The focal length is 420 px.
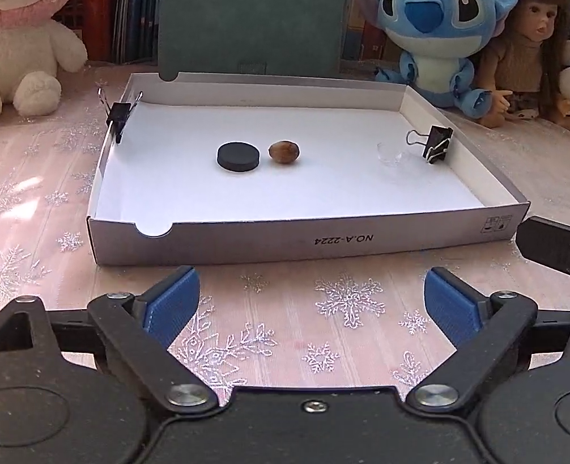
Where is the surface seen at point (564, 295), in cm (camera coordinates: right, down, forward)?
(20.2, 5.4, 26.0)

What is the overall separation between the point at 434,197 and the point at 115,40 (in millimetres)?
418

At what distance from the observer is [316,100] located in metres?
0.43

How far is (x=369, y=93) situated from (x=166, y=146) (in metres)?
0.23

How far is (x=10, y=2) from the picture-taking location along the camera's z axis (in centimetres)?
28.4

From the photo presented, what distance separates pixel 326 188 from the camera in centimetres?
32.1

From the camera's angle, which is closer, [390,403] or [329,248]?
[390,403]

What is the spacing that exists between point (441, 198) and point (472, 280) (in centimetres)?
9.2

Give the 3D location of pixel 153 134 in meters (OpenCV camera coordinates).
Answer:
(-0.114, -0.082, 0.347)

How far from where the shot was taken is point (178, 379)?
0.227ft

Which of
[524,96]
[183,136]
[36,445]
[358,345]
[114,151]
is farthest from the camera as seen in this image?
[524,96]

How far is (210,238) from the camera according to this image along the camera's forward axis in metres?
0.23

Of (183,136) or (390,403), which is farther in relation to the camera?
(183,136)

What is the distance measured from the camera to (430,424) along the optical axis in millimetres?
57

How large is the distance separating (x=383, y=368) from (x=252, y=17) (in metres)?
0.39

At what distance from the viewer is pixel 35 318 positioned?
8.4 cm

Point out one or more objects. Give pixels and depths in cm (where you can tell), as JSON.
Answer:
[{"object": "flat black round disc", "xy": [237, 156], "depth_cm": 32.6}, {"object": "shallow white cardboard tray", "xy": [294, 240], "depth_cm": 24.6}, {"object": "small brown nut", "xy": [284, 152], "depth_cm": 33.1}, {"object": "black binder clip", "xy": [435, 144], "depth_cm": 36.5}, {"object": "small clear glass dish", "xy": [391, 152]}]

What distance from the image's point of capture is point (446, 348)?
220 millimetres
